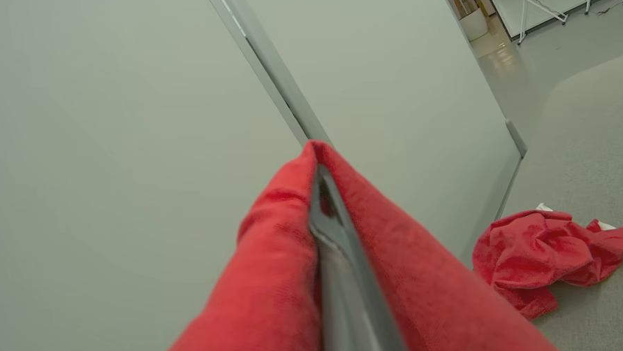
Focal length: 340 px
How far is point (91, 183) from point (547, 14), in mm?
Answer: Around 4269 mm
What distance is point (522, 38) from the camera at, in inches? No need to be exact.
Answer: Around 137 in
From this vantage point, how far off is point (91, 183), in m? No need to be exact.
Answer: Around 0.45 m
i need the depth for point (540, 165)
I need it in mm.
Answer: Around 771 mm
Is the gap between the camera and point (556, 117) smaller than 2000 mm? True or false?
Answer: True
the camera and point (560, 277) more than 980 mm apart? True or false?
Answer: False
